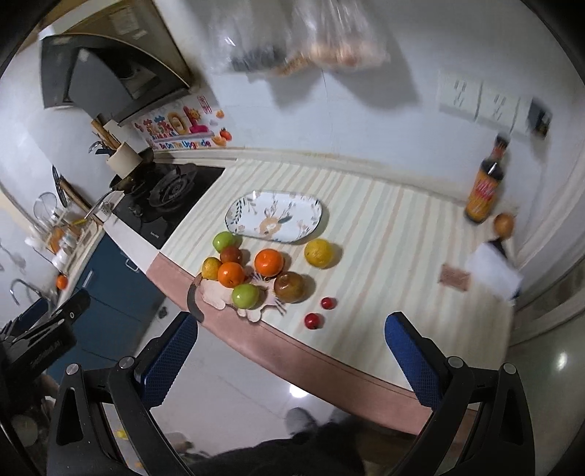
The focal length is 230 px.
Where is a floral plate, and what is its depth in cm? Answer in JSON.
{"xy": [283, 217], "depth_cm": 59.4}
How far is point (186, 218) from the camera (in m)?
0.721
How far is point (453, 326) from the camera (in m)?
0.343
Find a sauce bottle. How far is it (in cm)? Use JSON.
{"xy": [482, 197], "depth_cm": 36.5}
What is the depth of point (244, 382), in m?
1.092
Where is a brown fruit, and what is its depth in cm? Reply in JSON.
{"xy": [289, 285], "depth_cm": 43.6}
